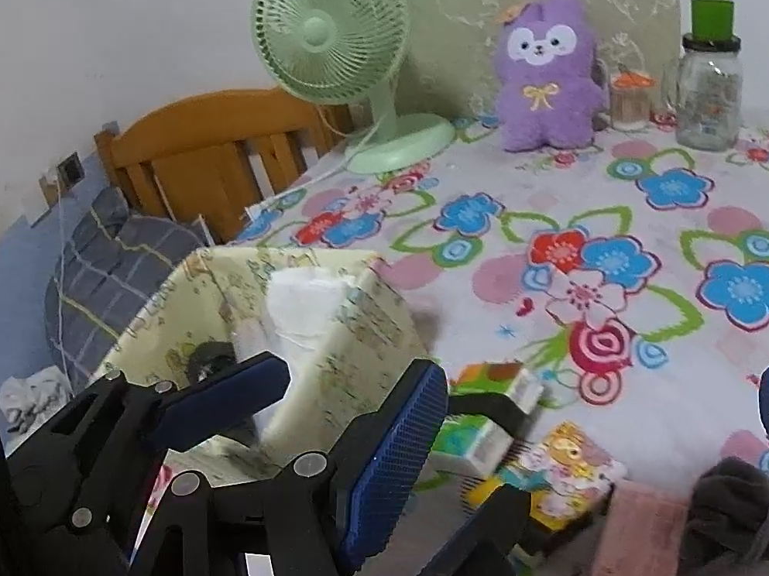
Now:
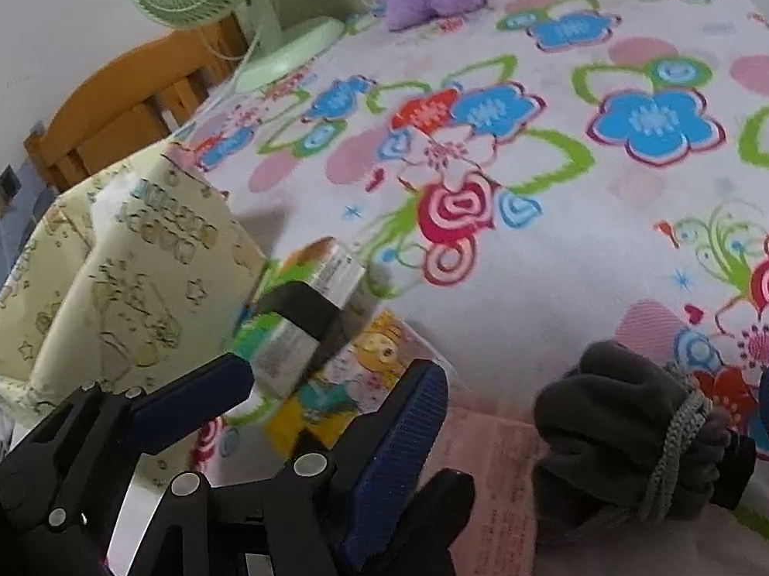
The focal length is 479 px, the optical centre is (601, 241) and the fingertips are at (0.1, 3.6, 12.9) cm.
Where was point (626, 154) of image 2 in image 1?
[726, 318]
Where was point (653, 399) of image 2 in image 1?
[761, 491]
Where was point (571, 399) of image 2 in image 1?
[715, 489]
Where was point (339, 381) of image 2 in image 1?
[537, 469]
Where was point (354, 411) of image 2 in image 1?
[548, 490]
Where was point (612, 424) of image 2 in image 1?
[738, 505]
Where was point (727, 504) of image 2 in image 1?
out of view
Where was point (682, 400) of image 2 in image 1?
out of view
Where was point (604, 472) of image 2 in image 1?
[730, 531]
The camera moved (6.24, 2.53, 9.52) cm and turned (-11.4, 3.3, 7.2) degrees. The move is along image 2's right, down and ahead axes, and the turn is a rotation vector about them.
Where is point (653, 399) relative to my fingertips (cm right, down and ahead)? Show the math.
Match in image 1: (761, 491)
Lens distortion: too large to triangulate
Depth by eye ≈ 12.3 cm
Right of the camera ≈ 1.4 cm
Down from the camera ≈ 4.2 cm
From the fingertips = (right, down, depth) - fingertips = (1.4, 4.2, 12.3) - (0.1, 3.6, 12.9) = (1.3, 0.6, -0.6) cm
Between the fingers? yes
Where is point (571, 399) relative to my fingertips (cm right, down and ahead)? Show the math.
Match in image 1: (715, 489)
Lens distortion: too large to triangulate
Depth by eye ≈ 12.8 cm
Right of the camera ≈ -0.8 cm
Down from the camera ≈ 4.4 cm
From the fingertips = (right, down, depth) - fingertips = (-0.8, 4.4, 12.8) - (0.1, 3.6, 12.9) = (-0.9, 0.8, -0.1) cm
Between the fingers? yes
